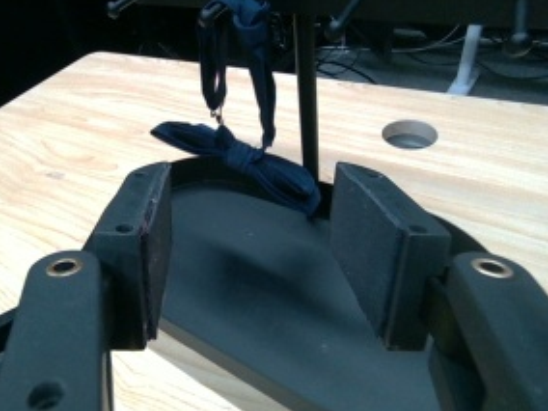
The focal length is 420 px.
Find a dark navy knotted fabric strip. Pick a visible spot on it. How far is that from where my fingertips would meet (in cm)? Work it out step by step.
Where the fingertips would meet: at (250, 205), depth ≈ 11.2 cm
Dark navy knotted fabric strip: at (282, 176), depth ≈ 26.4 cm
Ahead = object depth - fingertip depth = 26.4 - 11.2 = 15.2 cm
Right of the fingertips ≈ 3.2 cm
Down from the fingertips ≈ -0.9 cm
Total distance = √(ahead² + right² + down²) = √(15.2² + 3.2² + (-0.9)²) = 15.6 cm
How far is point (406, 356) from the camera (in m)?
0.24
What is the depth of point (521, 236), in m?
0.29
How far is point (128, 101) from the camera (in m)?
0.56
